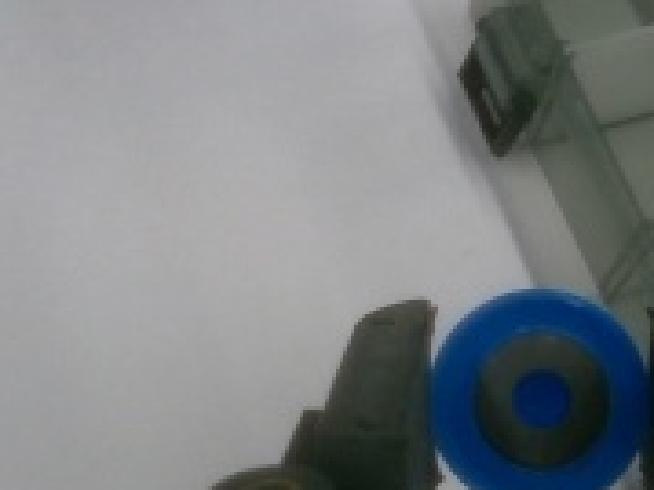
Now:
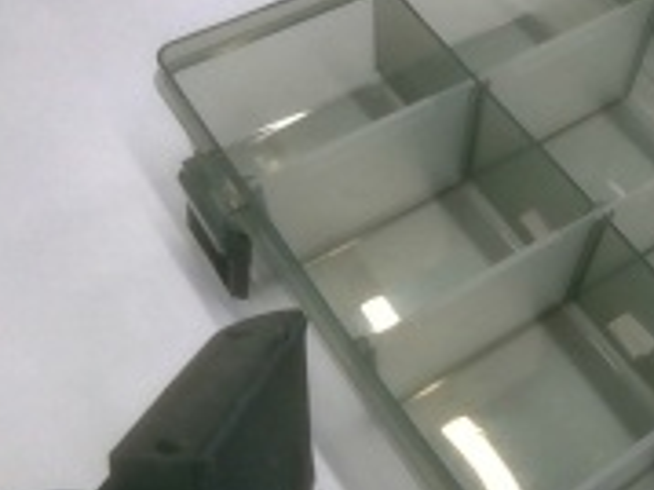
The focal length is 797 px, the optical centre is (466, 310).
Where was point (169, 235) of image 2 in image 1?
[433, 79]
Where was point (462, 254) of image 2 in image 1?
out of view
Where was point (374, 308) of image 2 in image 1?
hidden
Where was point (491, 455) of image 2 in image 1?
out of view
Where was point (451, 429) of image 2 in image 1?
out of view
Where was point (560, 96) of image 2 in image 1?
out of view
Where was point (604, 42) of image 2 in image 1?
out of view
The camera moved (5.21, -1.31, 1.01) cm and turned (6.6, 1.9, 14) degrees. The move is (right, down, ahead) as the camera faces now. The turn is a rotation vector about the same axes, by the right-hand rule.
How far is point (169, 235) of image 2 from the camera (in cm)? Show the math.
In image 1: (433, 79)
Lens distortion: small
Without the rotation = (433, 79) rotated by (-6.6, -1.9, -14) degrees = (365, 192)
Shift in x = 365 - 169 = 196 px
Pixels from centre = 365 - 466 = -101 px
Depth = (focal length × move right - pixels from centre × move ahead) / shift = (797 × 5.21 - (-101) × 1.01) / 196 = (4152.37 - (-102.01)) / 196 = 4254.38 / 196 = 21.7 cm
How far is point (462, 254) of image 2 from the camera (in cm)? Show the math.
In image 1: out of view, so can't triangulate
Depth by eye ≈ 22.1 cm
